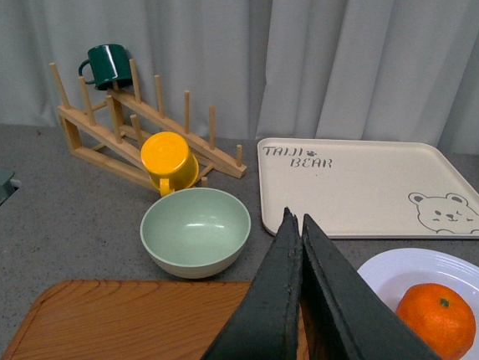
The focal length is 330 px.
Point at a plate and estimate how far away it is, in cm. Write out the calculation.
Pixel: (361, 188)
Opposite edges: (260, 187), (476, 192)
Apparent size = sqrt((476 - 260)**2 + (192 - 187)**2) = 216 px
True size ~ 39.7 cm
Depth = focal length * true size / apparent size = 330 * 39.7 / 216 = 60.7 cm
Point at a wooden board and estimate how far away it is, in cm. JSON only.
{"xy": [170, 320], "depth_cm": 35.9}
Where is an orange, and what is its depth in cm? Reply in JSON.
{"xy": [438, 314], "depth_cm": 32.2}
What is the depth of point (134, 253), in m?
0.447
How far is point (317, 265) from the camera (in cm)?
7.7
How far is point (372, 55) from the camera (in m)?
0.606
